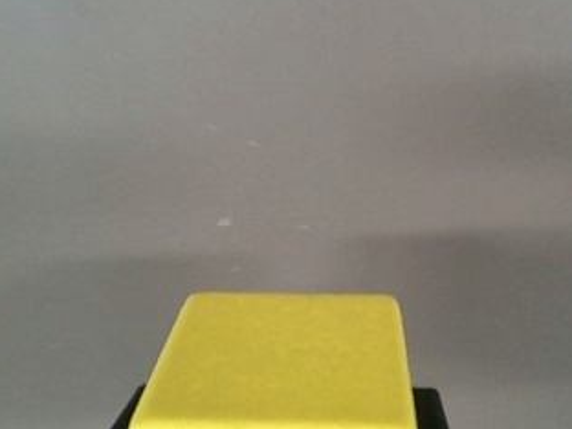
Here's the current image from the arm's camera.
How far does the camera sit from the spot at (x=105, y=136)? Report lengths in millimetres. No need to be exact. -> 257 mm.
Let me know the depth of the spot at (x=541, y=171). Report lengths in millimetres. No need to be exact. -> 243 mm.
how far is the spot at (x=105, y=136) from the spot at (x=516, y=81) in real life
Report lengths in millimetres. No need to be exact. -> 145 mm.
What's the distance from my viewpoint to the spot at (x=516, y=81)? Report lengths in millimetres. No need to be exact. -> 235 mm.
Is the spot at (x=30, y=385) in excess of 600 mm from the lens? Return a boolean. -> False
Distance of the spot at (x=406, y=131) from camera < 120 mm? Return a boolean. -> False
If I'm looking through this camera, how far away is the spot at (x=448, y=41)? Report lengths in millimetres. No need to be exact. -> 233 mm.
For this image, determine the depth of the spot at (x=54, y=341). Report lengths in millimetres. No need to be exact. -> 285 mm.
